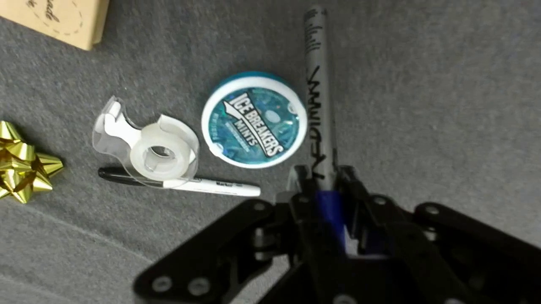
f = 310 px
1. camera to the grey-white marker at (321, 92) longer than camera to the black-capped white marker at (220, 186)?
nope
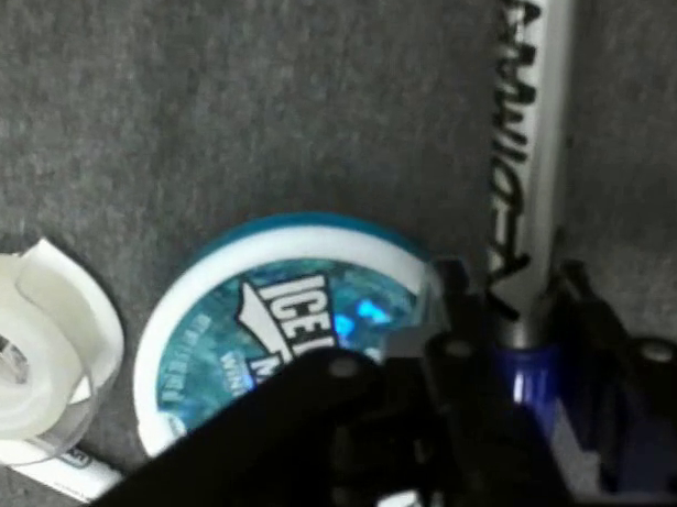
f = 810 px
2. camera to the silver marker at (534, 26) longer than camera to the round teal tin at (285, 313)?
nope
